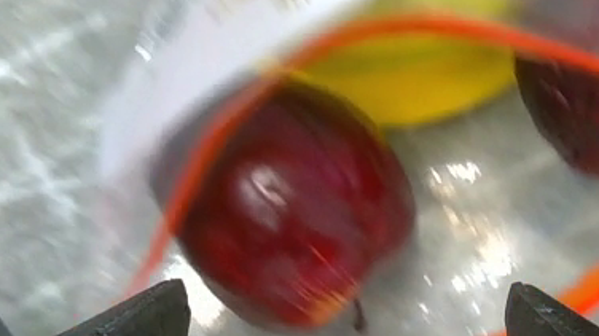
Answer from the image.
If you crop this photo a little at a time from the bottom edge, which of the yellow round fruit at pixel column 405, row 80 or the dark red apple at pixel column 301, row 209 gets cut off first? the dark red apple
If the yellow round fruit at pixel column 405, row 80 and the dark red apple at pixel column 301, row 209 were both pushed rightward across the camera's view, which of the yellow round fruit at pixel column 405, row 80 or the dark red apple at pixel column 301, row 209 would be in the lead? the yellow round fruit
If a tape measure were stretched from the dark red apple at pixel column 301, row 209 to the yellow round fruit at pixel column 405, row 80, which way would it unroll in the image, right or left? right
